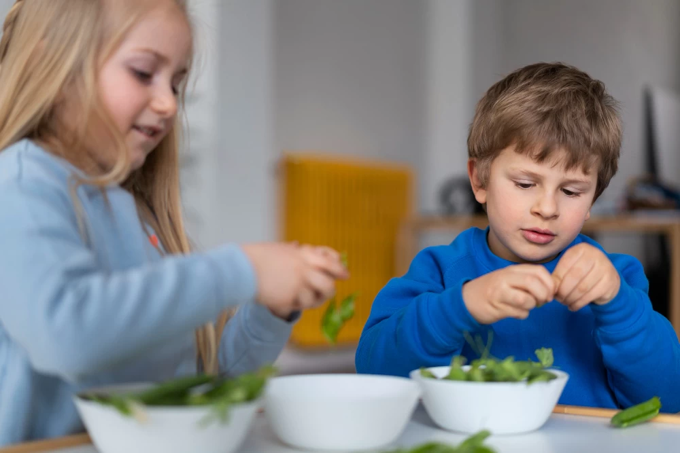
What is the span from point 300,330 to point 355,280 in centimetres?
49

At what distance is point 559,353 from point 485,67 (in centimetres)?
363

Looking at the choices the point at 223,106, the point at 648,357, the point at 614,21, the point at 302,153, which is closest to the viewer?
the point at 648,357

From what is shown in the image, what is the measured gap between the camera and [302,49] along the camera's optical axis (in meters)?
3.65

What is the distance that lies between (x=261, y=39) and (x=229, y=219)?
0.78 meters

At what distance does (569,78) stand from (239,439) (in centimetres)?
76

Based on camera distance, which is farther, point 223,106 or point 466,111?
point 466,111

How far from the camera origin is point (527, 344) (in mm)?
1018

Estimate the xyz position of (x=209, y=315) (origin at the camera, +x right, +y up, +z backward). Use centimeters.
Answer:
(-11, -7, -59)

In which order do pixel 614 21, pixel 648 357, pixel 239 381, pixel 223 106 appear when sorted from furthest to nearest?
1. pixel 614 21
2. pixel 223 106
3. pixel 648 357
4. pixel 239 381

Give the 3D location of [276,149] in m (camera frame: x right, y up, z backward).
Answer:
(-0.31, 0.37, -3.55)

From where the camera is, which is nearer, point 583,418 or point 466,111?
point 583,418

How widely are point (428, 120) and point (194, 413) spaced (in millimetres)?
3902

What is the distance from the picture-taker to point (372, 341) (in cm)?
97

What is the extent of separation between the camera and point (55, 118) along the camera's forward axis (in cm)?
80

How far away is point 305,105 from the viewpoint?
3684 mm

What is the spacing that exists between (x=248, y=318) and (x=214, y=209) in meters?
2.10

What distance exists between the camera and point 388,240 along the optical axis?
3979 mm

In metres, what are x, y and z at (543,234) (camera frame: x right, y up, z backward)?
(0.28, -0.01, -1.00)

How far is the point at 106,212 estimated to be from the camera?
795mm

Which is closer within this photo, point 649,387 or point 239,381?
point 239,381

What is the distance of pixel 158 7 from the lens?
0.81m

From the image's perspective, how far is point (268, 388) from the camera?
65cm
